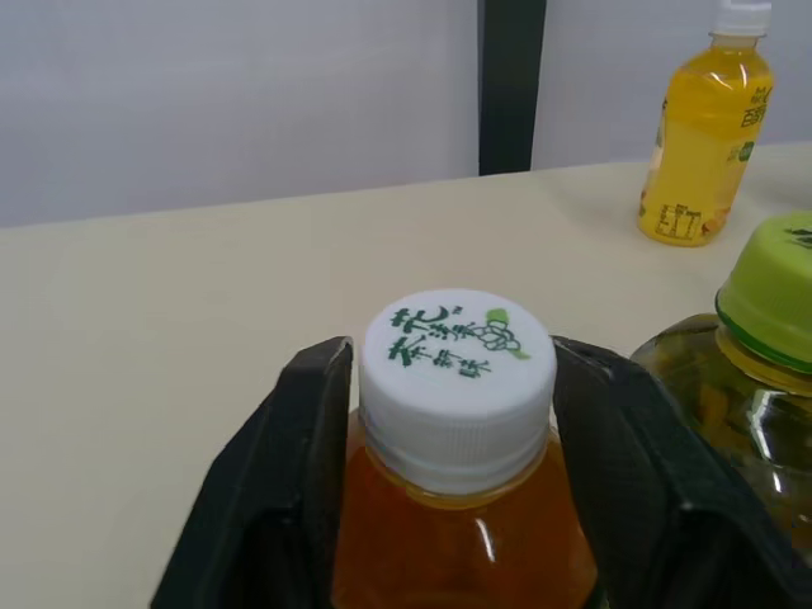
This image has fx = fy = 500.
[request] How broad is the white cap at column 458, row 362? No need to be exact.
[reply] 3 cm
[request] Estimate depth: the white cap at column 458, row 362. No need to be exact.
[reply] 8 cm
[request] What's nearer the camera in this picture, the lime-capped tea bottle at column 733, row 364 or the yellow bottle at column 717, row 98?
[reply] the lime-capped tea bottle
